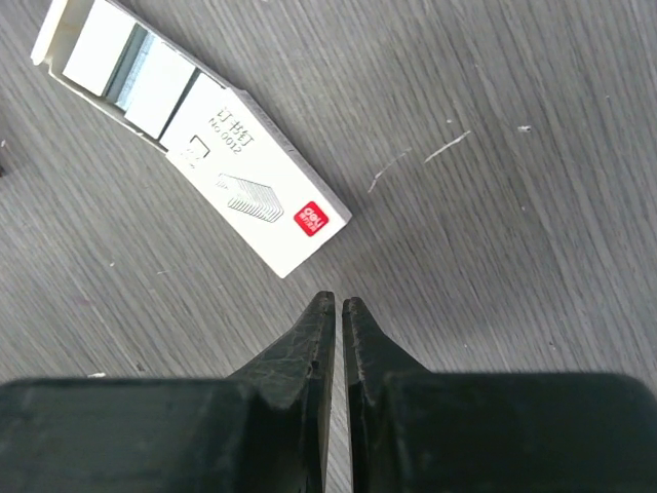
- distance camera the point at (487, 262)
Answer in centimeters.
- 15.6 cm.
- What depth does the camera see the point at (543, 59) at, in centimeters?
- 13.3 cm.
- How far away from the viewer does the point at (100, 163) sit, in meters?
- 0.162 m.
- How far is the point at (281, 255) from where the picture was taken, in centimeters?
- 14.3 cm.
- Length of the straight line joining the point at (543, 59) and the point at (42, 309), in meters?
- 0.208 m.
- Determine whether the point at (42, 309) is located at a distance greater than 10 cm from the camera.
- Yes.
